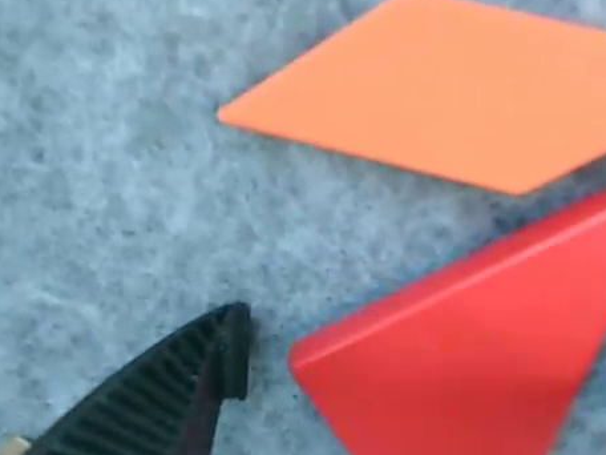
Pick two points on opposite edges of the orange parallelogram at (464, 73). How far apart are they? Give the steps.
Actual size ≈ 2.5 cm
Endpoints: (442, 177), (480, 3)
Apparent size = √((480 − 442)² + (177 − 3)²) = 178 px
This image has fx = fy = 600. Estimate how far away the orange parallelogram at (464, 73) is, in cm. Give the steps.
Depth = focal length × actual size / apparent size = 600 × 2.5 / 178 = 8.4 cm
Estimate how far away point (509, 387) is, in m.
0.10
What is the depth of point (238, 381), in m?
0.11
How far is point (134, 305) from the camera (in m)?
0.12
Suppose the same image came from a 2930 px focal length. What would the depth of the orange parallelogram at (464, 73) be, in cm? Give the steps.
Depth = focal length × actual size / apparent size = 2930 × 2.5 / 178 = 41.2 cm
